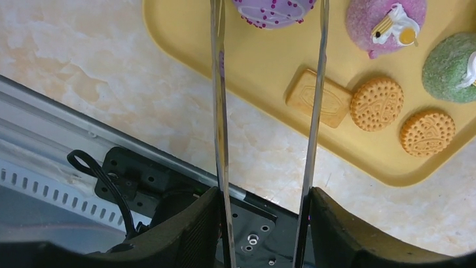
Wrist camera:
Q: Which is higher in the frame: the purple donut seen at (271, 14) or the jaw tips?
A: the purple donut seen at (271, 14)
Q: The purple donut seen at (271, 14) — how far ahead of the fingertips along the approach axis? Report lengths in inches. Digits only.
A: 5
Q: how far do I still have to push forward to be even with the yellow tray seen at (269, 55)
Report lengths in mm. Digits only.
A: 139
